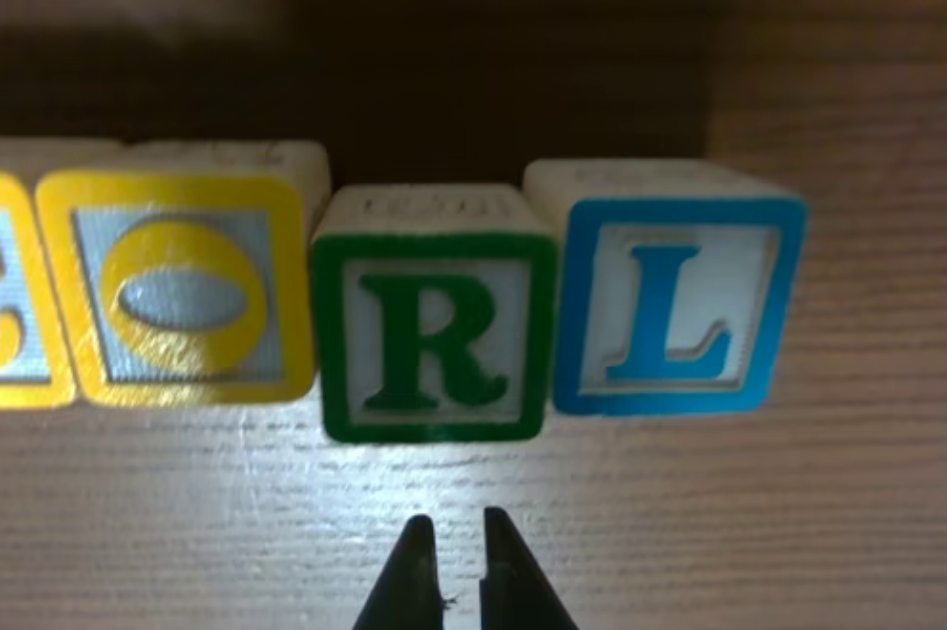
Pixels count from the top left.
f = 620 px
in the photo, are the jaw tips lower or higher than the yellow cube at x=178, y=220 lower
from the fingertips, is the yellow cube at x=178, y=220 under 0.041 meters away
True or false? false
